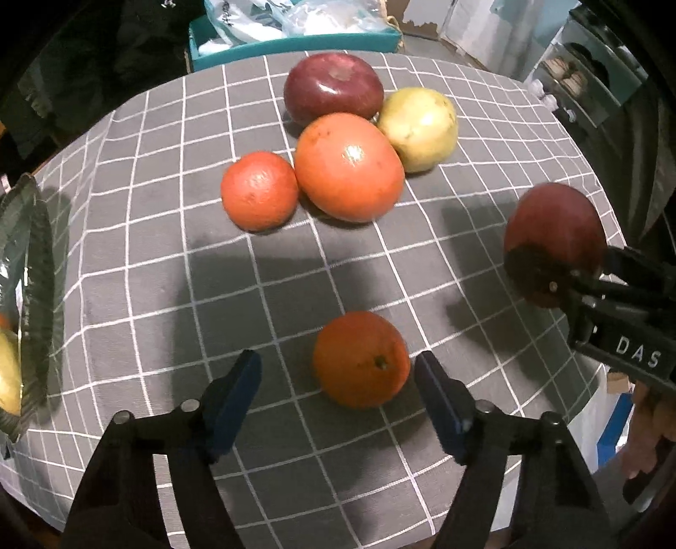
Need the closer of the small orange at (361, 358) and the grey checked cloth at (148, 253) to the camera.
the small orange
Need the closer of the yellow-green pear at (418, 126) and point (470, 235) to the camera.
the yellow-green pear at (418, 126)
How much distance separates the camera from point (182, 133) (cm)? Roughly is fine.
16 cm
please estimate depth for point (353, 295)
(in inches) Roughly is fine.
6 in
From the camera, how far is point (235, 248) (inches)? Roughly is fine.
6 in
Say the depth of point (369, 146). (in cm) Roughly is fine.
11 cm
